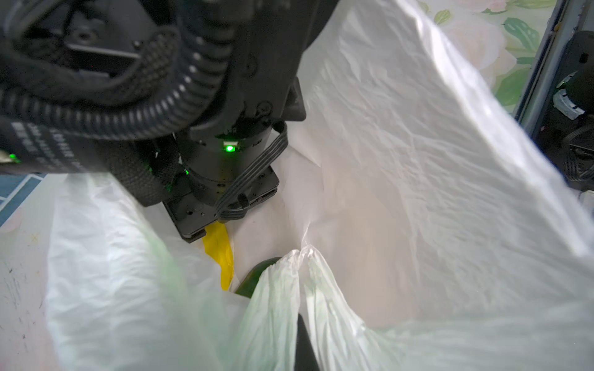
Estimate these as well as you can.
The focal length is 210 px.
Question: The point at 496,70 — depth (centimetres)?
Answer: ~27.9 centimetres

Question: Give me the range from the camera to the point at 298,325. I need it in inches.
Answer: ~2.9 inches

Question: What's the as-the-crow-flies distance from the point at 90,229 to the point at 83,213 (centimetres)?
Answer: ~0.7 centimetres

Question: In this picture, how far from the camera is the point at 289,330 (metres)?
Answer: ~0.072 metres

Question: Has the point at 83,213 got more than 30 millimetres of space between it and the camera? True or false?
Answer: True

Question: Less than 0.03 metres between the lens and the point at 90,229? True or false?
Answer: False

